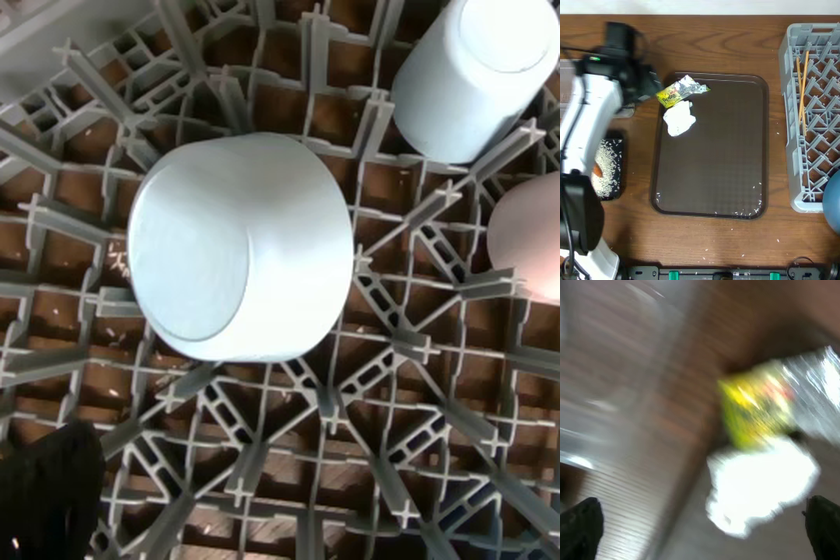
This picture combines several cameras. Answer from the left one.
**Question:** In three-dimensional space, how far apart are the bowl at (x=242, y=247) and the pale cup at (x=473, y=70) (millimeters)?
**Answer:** 139 mm

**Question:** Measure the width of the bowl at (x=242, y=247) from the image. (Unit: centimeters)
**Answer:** 11.0 cm

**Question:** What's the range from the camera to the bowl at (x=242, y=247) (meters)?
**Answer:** 0.206 m

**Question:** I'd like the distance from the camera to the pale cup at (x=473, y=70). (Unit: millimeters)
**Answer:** 240 mm

